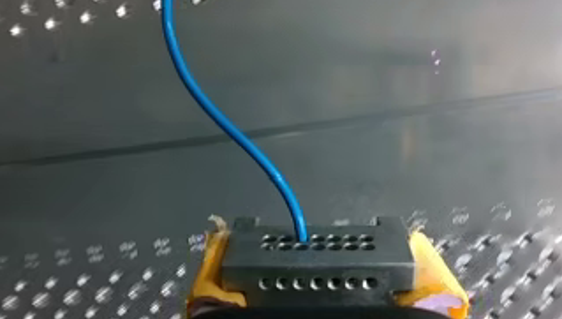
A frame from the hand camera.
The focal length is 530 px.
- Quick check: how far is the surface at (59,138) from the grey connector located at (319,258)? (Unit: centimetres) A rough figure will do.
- I'd say 22 cm.
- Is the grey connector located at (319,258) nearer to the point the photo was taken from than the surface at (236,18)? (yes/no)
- Yes
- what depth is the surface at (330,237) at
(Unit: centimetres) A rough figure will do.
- 12 cm from the camera.
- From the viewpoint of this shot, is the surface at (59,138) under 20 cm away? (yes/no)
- No
